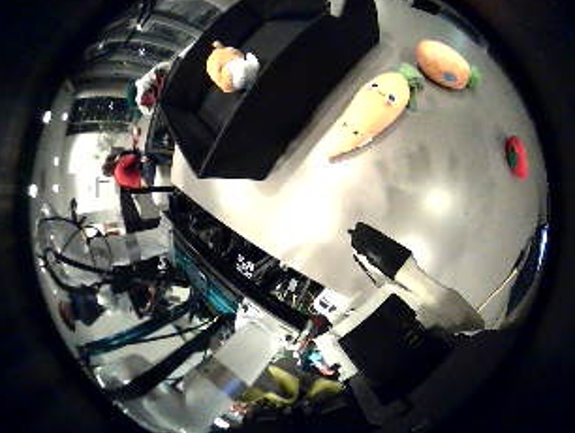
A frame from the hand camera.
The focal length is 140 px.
Q1. Depth to point [356, 272], please.
A1. Approximately 0.220 m.

Q2. Camera-to-point [262, 247] range?
A2. Approximately 0.303 m.

Q3. Going by depth from the camera, is point [194, 247] the nearer one relative to point [267, 283]?
A3. Yes.

Q4. distance from camera to point [359, 202]?
A4. Approximately 0.202 m.

Q5. Point [371, 166] to point [267, 283], how far?
A5. Approximately 0.588 m.

Q6. Find the distance between point [194, 247] and point [363, 196].
A6. Approximately 0.426 m.

